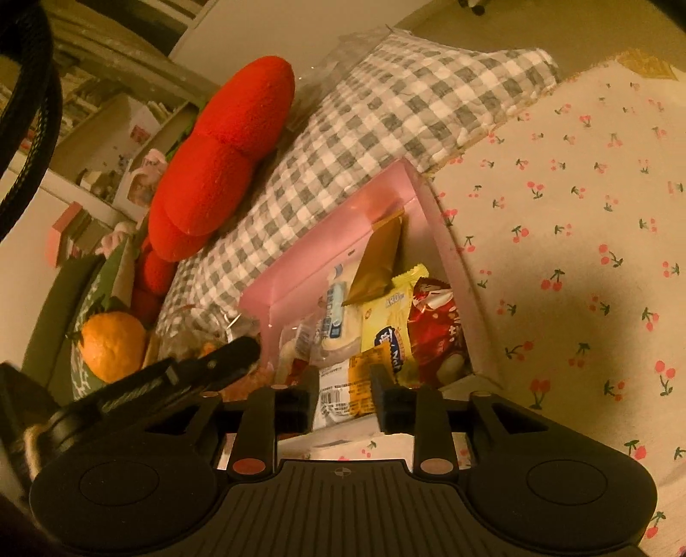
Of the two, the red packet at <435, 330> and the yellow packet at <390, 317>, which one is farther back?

The yellow packet.

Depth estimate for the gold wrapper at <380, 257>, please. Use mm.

Approximately 256 millimetres.

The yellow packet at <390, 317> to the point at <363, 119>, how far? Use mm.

Approximately 215 millimetres.

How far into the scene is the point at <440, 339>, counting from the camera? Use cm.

Approximately 16.7 centimetres.

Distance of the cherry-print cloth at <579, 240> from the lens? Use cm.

Approximately 15.9 centimetres.

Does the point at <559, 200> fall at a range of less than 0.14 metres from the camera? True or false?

False.

